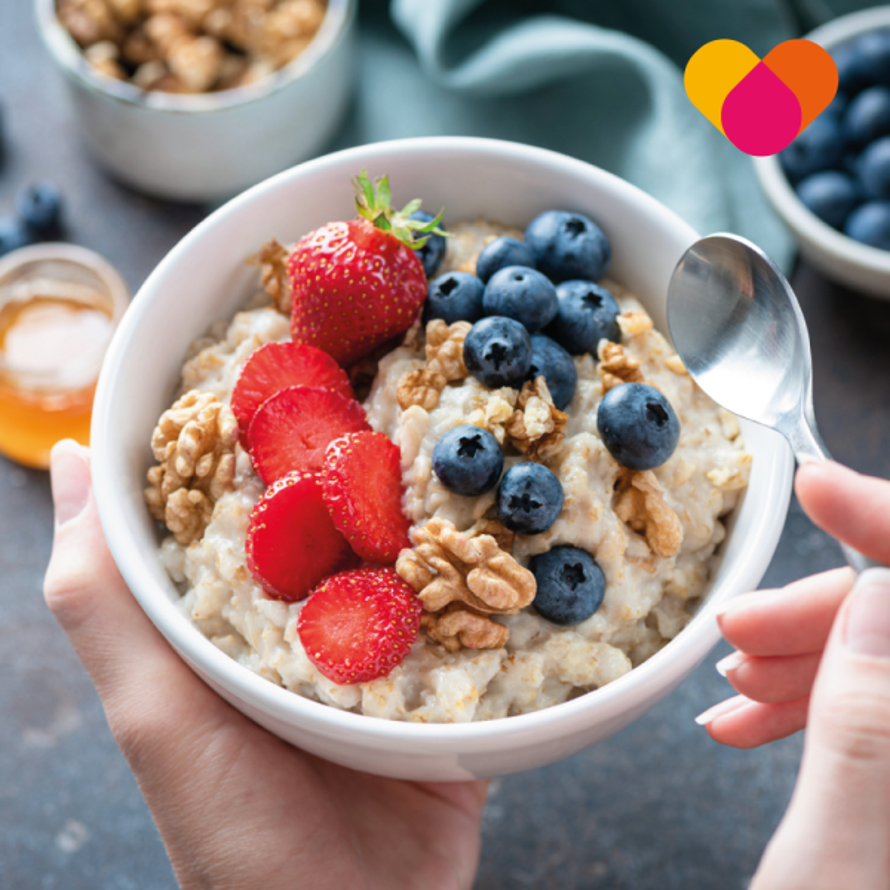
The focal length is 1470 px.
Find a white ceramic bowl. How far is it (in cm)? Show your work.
Position in the image: (229, 281)
Opposite edges: (270, 180), (561, 755)
Span in pixels = √((561 - 270)² + (755 - 180)²) = 644 px
Physical span ≈ 13.6 cm
Depth = focal length × physical span / span in pixels = 1470 × 13.6 / 644 = 31.0 cm
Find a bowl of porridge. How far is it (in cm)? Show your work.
Position in the image: (466, 548)
Opposite edges: (110, 358), (757, 577)
Span in pixels = √((757 - 110)² + (577 - 358)²) = 683 px
Physical span ≈ 13.8 cm
Depth = focal length × physical span / span in pixels = 1470 × 13.8 / 683 = 29.7 cm
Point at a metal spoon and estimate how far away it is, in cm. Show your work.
Position in the image: (748, 341)
Opposite edges: (694, 244), (864, 570)
Span in pixels = √((864 - 694)² + (570 - 244)²) = 368 px
Physical span ≈ 7.4 cm
Depth = focal length × physical span / span in pixels = 1470 × 7.4 / 368 = 29.6 cm
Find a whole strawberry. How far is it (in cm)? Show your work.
Position in the image: (359, 276)
Opposite edges: (321, 347), (413, 200)
Span in pixels = √((413 - 321)² + (347 - 200)²) = 173 px
Physical span ≈ 3.6 cm
Depth = focal length × physical span / span in pixels = 1470 × 3.6 / 173 = 30.6 cm
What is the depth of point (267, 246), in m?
0.322
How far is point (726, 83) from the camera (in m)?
0.276
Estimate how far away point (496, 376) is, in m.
0.293
